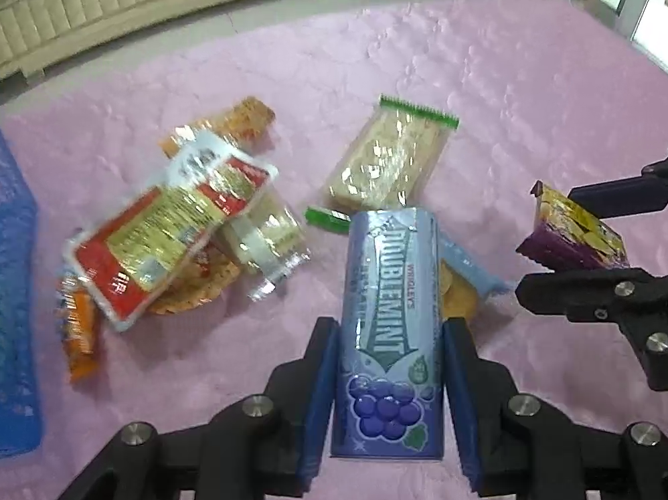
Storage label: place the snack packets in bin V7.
Input: For a two-finger grasp, how wide is the blue Doublemint gum pack at pixel x=391, y=327? Measure in cm. Tell me briefly.
Output: About 2.8 centimeters across.
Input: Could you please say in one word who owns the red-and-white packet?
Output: Unknown
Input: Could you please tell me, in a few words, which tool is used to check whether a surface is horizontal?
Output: A spirit level
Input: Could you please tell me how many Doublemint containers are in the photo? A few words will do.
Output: Just one
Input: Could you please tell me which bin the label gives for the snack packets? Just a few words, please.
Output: Bin V7
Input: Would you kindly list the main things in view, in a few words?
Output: Wrapped snacks, gum container, blue basket, black grippers, pink cover
